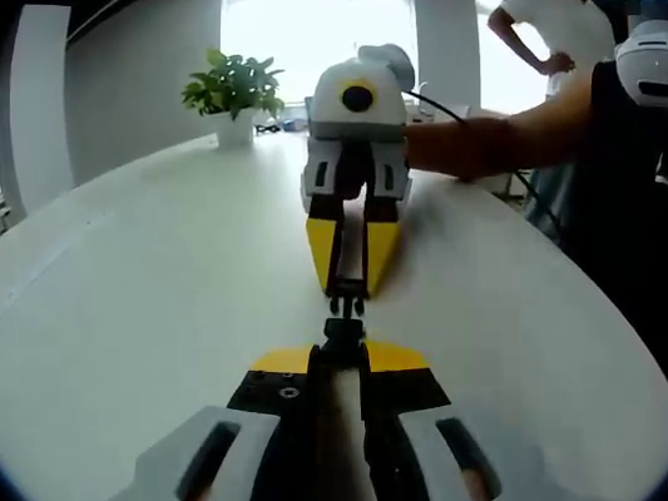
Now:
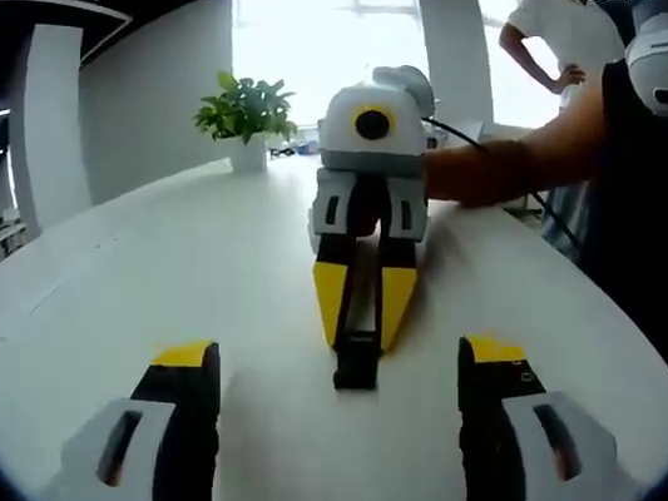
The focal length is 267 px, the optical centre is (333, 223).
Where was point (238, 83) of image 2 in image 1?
[228, 59]
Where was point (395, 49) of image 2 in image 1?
[384, 31]
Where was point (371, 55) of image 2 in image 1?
[359, 35]
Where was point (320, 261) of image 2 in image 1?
[312, 217]
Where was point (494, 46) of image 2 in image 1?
[484, 30]
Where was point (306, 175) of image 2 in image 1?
[292, 151]
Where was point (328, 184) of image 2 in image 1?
[318, 152]
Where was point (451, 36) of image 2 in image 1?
[443, 21]
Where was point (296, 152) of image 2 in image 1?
[281, 129]
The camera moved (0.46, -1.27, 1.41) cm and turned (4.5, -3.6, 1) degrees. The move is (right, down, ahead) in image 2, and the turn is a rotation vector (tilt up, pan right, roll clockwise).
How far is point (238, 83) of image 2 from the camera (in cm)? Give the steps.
Match in image 1: (228, 59)
Lens distortion: too large to triangulate
Depth: about 84.7 cm
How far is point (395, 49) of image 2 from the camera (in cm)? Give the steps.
Match in image 1: (384, 31)
Lens distortion: too large to triangulate
Depth: about 195.4 cm
